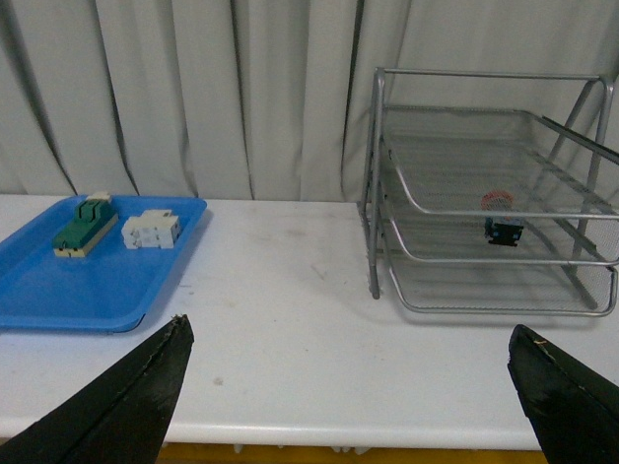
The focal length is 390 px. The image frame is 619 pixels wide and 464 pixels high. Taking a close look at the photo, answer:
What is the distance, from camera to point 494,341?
0.451 m

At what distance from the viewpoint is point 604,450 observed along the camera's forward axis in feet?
0.232

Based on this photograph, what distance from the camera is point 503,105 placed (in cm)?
64.5

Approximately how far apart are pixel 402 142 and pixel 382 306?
0.314 meters

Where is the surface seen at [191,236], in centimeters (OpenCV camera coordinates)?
(-19.5, 0.8, 65.1)

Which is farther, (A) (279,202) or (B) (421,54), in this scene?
(A) (279,202)

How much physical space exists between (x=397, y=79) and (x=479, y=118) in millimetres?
158

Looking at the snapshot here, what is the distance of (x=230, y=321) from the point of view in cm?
47.7

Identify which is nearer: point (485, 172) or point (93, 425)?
point (93, 425)

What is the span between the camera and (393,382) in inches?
15.78

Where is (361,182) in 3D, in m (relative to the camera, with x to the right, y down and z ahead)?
(0.096, -0.091, 0.732)

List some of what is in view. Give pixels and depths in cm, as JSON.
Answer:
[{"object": "blue tray", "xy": [88, 282], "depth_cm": 53.7}]

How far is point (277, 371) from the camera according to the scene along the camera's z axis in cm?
41.2

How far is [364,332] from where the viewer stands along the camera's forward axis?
1.520ft

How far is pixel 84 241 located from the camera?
58.4 cm

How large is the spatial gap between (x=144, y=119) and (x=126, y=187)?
0.491ft

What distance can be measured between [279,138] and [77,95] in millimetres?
342

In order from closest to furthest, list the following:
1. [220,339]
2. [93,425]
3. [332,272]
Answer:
[93,425] → [220,339] → [332,272]
